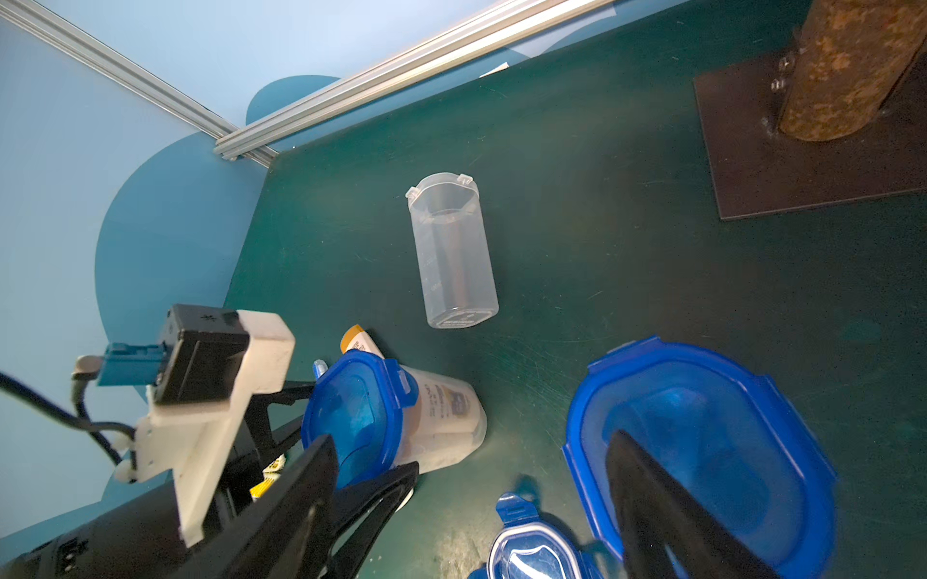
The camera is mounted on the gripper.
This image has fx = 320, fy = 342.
**L/R offset to the blue lid at pixel (709, 417) from the tips?**
Right: 9.8 centimeters

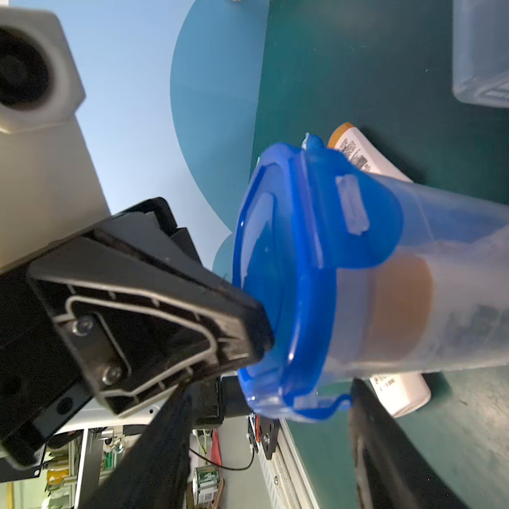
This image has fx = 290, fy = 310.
**L/R offset to the blue lid at pixel (321, 218) from the tips?**
Right: 1.6 centimeters

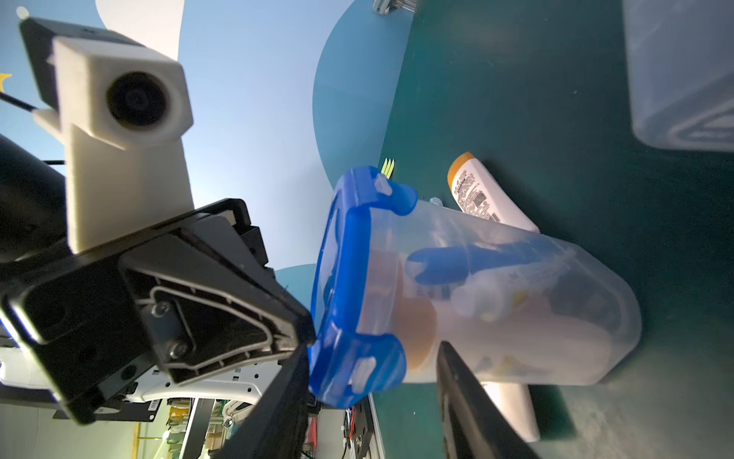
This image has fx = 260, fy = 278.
**L/R offset to the white bottle at pixel (480, 196) from the tips?**
Right: 9.1 centimeters

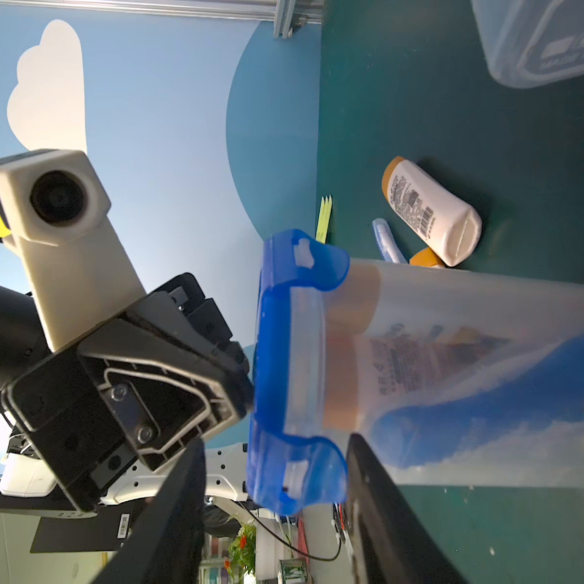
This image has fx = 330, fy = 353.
**L/R offset to the white bottle at pixel (444, 220) from the tips?**
Right: 11.1 centimeters

